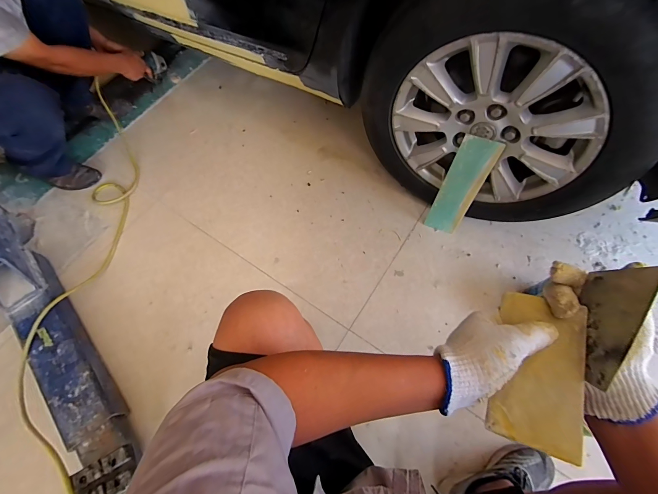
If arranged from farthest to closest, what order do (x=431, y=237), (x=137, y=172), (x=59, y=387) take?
(x=137, y=172) → (x=431, y=237) → (x=59, y=387)

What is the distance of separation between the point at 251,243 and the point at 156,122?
2.238 feet

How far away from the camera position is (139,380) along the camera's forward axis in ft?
2.697

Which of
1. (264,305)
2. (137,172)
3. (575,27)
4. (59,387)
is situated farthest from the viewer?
(137,172)

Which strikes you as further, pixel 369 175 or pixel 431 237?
pixel 369 175

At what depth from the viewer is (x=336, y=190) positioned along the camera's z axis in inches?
43.05

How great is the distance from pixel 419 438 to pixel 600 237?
0.904 metres

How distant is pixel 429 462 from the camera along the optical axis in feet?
2.490

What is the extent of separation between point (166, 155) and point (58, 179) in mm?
365

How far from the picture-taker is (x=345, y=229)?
1018 millimetres

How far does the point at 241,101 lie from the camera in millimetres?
1254

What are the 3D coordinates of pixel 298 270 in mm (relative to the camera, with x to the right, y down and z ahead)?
(-95, 74, 968)

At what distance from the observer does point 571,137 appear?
0.679 meters

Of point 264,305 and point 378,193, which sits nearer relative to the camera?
point 264,305

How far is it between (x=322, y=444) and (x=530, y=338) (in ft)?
0.916

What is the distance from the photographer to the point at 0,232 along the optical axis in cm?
88.0

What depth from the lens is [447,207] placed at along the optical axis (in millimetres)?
949

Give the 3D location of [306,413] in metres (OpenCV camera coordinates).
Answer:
(-0.022, 0.161, 0.295)

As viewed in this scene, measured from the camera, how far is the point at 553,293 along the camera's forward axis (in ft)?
1.173

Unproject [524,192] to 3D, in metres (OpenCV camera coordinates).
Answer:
(0.538, -0.150, 0.837)

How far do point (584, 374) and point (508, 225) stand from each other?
2.735 feet

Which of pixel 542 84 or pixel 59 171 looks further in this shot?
pixel 59 171

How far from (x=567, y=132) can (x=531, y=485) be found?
790 millimetres
